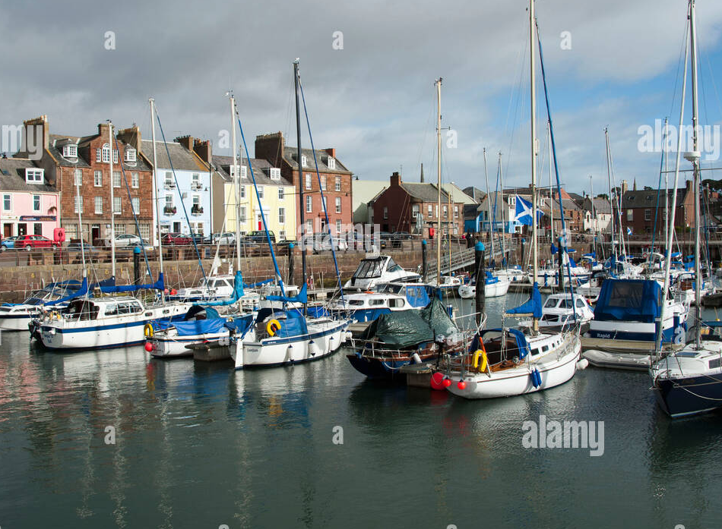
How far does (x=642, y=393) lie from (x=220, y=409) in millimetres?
14367

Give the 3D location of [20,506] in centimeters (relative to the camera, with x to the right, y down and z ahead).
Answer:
(-732, 522, 1469)

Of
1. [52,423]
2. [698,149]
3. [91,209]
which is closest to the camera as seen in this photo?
[52,423]

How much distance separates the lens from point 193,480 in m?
16.3

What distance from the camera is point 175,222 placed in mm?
68691

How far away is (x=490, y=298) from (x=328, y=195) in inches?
1071

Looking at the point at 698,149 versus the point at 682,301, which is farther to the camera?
the point at 682,301

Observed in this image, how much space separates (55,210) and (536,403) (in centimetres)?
4919

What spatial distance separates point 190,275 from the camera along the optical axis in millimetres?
52417

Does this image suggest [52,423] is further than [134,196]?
No

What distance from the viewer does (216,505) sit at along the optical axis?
14.8 metres

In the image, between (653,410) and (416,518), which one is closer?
(416,518)

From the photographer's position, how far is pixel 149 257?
51.5 metres

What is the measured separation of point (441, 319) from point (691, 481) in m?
13.5

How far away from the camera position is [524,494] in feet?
50.9

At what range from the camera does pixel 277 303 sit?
33615 millimetres

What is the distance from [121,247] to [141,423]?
3915 cm

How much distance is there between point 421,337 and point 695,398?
10147 millimetres

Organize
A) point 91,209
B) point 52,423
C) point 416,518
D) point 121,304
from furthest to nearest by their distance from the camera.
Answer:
point 91,209 > point 121,304 > point 52,423 > point 416,518

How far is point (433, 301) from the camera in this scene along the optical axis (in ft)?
96.6

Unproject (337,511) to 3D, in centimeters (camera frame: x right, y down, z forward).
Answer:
(-51, 520, 1456)

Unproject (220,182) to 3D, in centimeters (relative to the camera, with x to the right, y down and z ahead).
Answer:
(-1430, -836, 7057)

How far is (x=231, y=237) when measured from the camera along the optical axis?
5343 centimetres
